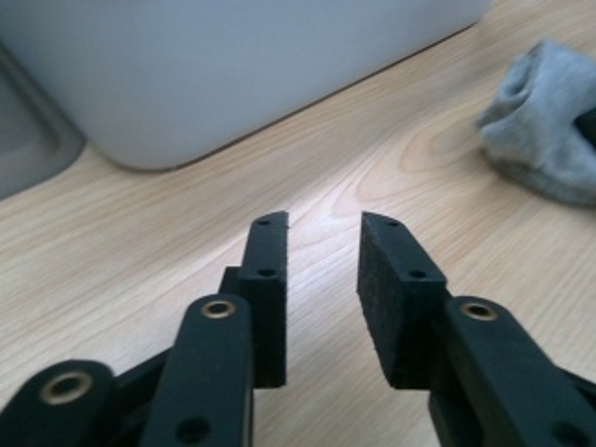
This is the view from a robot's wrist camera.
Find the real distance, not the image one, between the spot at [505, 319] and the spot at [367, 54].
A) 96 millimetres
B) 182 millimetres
B
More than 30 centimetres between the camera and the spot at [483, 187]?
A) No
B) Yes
A
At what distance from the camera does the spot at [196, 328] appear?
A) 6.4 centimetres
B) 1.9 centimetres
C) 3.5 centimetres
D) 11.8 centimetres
A
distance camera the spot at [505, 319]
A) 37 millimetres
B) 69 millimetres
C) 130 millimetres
B
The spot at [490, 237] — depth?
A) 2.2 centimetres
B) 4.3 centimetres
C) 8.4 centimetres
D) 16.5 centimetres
D
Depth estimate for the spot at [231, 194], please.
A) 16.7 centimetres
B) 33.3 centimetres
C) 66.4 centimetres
A
